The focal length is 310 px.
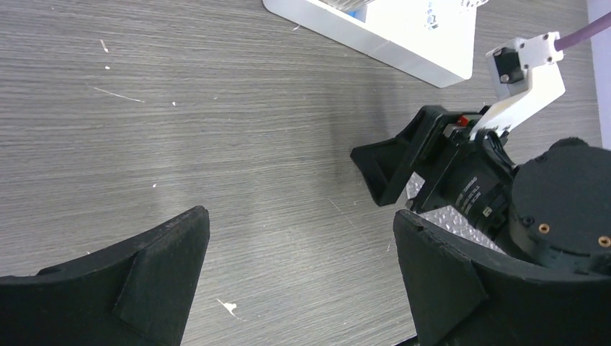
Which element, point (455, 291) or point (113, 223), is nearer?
point (455, 291)

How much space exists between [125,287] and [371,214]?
307 mm

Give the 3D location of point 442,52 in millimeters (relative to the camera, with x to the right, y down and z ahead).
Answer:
(188, -168, 425)

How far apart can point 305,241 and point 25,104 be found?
25.6 cm

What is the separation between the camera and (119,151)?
0.25 metres

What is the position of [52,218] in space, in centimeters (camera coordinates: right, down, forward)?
(-18.8, 3.2, 22.9)

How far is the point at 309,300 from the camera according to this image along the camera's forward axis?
12.60 inches

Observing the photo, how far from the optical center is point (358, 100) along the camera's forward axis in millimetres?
361

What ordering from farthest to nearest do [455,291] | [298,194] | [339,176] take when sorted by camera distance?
[339,176], [298,194], [455,291]

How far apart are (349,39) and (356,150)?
124 mm

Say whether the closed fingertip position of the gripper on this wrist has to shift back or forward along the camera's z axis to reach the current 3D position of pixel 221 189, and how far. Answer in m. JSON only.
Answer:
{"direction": "forward", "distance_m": 0.137}

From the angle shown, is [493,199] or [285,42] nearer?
[493,199]

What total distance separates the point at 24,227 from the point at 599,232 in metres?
0.35

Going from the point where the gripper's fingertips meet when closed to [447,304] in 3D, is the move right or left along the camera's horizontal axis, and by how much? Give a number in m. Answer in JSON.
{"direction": "right", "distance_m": 0.045}

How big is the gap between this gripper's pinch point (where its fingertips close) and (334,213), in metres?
0.19

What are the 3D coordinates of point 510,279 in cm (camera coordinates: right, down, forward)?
(4.2, 2.1, 6.4)

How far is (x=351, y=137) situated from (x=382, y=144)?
0.209 ft

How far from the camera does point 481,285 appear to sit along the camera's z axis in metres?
0.07

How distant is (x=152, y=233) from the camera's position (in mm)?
104

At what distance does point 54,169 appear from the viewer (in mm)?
231

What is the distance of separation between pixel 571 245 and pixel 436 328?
0.10 m

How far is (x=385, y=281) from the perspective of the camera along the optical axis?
365 millimetres

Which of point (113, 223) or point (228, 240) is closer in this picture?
point (113, 223)

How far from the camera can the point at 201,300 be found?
0.897ft

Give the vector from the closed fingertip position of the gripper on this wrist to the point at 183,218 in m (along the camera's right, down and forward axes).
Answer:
(-0.045, -0.001, -0.029)

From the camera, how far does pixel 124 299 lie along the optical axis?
7.9cm

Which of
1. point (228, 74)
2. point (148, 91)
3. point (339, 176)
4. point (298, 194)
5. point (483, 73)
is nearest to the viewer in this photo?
point (148, 91)
